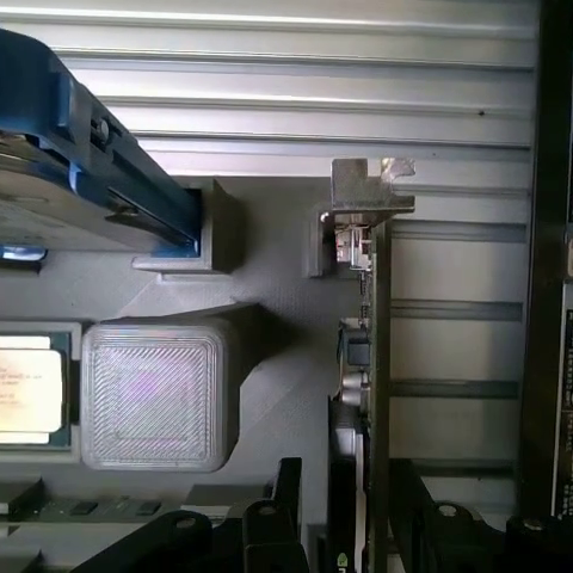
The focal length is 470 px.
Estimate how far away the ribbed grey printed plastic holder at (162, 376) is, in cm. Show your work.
Actual size ~ 2.9 cm
Edge pixels: (169, 316), (169, 469)
Size in the image = 469 - 316 = 153 px
Depth = focal length * actual size / size in the image = 470 * 2.9 / 153 = 8.9 cm
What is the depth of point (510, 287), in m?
0.233
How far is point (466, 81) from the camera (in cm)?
23.3
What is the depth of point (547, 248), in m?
0.216
